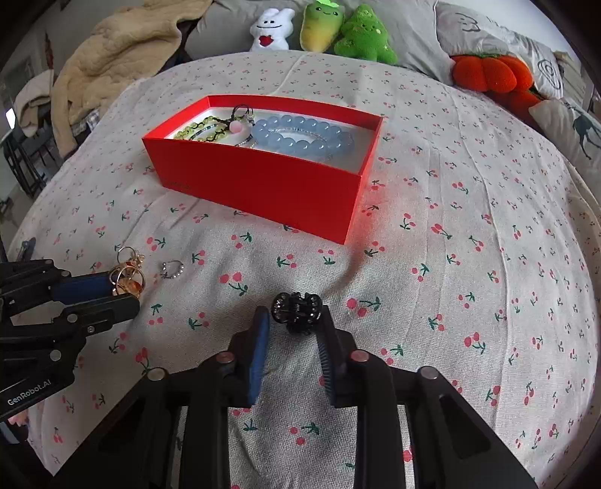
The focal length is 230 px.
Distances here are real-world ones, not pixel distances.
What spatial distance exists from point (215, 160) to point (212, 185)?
2.6 centimetres

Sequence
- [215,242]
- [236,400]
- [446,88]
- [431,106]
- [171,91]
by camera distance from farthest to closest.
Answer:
1. [171,91]
2. [446,88]
3. [431,106]
4. [215,242]
5. [236,400]

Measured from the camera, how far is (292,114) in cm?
17.5

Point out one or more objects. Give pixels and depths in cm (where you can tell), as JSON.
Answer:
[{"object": "orange cushion", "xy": [492, 73]}, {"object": "beige blanket", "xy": [120, 56]}, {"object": "box", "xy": [263, 184], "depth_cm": 13.6}]

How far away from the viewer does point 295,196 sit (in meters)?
0.133

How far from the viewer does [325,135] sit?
161 millimetres

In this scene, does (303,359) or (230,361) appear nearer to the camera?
(230,361)

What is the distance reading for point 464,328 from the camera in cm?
10.6

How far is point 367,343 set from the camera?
0.109 m

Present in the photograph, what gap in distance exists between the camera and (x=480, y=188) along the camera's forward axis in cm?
17.3

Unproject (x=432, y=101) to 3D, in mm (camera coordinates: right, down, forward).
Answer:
(225, -249, 265)

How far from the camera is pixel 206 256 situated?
0.145 metres

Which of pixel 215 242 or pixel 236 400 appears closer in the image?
pixel 236 400

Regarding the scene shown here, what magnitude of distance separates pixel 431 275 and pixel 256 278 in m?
0.110

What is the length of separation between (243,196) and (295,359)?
10.8 cm

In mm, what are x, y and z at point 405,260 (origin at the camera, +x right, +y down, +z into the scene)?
(70, 4, 134)

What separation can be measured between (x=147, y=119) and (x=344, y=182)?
40.2cm

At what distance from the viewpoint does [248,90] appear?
0.315 meters
